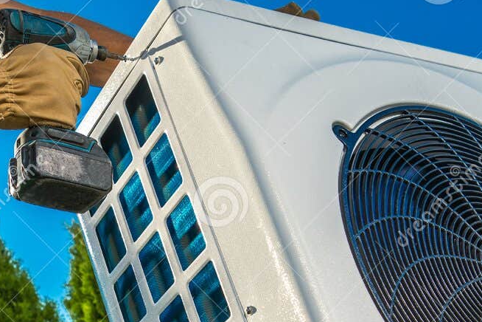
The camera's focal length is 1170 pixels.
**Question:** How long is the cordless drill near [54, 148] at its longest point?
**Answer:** 7.1 in

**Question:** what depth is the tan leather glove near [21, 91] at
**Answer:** 42.6 in

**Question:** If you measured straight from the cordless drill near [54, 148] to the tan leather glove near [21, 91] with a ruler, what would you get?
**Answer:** 2.7 in

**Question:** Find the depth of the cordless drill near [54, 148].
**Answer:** 41.7 in

